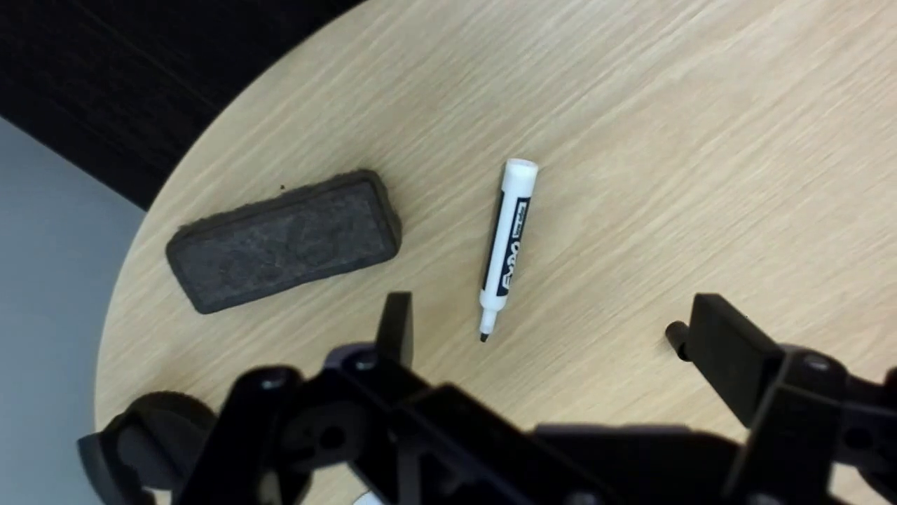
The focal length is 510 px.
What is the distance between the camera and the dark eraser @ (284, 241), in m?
around 0.28 meters
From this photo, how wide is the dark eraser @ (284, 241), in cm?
around 5 centimeters
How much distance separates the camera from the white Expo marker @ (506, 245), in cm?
around 30 centimeters
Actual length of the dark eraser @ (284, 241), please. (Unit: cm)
around 13 centimeters
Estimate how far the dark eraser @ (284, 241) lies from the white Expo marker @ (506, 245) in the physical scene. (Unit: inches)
around 5 inches
